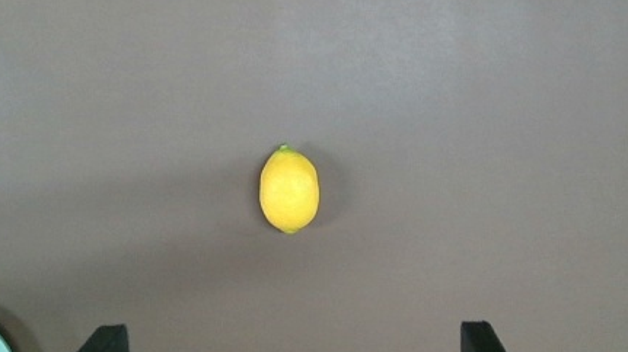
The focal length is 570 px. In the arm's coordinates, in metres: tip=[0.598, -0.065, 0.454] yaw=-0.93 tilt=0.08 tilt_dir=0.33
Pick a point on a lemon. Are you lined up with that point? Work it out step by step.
Lemon: at (290, 175)
Where the gripper would land: (310, 168)
Gap right in the image ~ -0.020 m
Gap up in the image ~ -0.005 m
Image right, in the arm's axes = (cos(yaw), sin(yaw)) = (cos(-0.93), sin(-0.93)) = (0.598, -0.802)
Image up, in the arm's axes = (-sin(yaw), cos(yaw)) = (0.802, 0.598)
Move = gap right * image right + gap up * image up = -0.020 * (0.598, -0.802) + (-0.005) * (0.802, 0.598) = (-0.016, 0.013) m
New position = tip + move = (0.598, -0.065) + (-0.016, 0.013) = (0.582, -0.052) m
Distance to move = sqrt((-0.016)**2 + 0.013**2) = 0.021 m
Lined up (within 0.02 m)? 0.021 >= 0.02, so no
